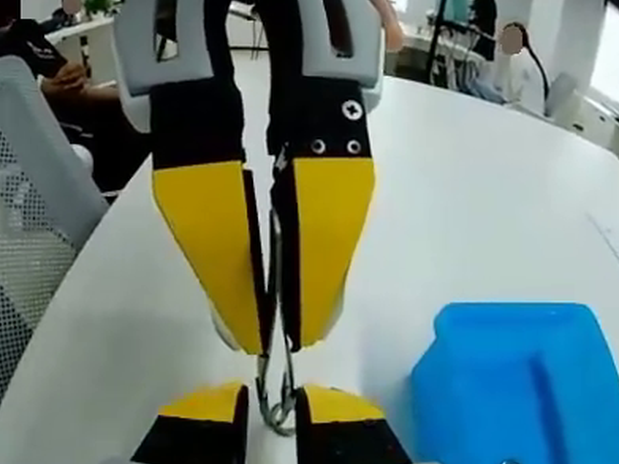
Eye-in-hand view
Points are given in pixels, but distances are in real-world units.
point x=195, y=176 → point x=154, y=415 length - 130 mm
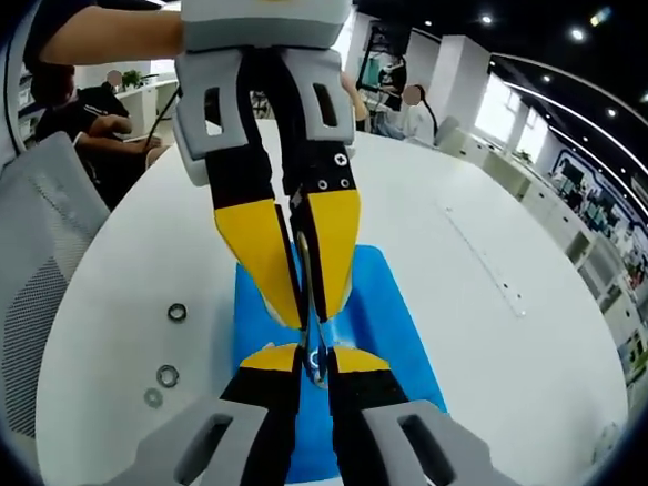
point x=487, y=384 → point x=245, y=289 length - 260 mm
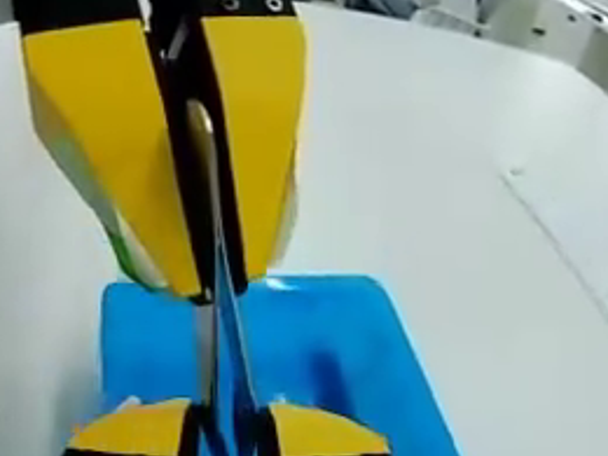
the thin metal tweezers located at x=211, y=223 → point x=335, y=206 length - 273 mm
